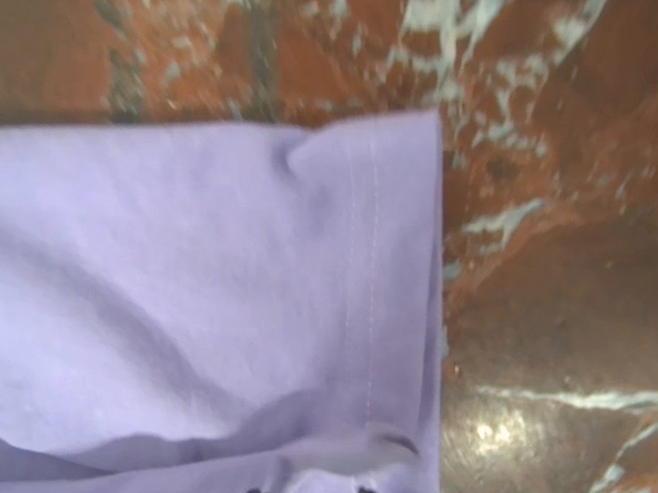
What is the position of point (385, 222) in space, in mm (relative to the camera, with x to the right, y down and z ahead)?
(15, -6, 115)

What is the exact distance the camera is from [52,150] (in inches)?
4.81

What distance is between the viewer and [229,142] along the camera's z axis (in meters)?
0.119

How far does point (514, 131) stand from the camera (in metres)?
0.119

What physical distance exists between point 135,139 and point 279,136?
42 millimetres

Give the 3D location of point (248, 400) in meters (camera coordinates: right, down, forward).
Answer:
(-0.024, 0.043, 0.127)

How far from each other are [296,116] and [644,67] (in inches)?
3.54

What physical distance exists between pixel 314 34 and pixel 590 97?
2.92 inches

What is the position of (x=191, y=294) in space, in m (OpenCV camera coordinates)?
(-0.041, 0.014, 0.125)

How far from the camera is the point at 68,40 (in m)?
0.128

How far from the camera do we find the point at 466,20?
0.387ft

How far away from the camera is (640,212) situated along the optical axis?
0.387 ft

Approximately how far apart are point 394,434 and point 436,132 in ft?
0.256

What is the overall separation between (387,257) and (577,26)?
0.240 feet

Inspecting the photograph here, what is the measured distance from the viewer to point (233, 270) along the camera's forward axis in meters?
0.123

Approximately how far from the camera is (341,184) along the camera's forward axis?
0.115 m

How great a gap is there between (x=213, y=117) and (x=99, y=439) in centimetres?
9.9

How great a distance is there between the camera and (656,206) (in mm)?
118
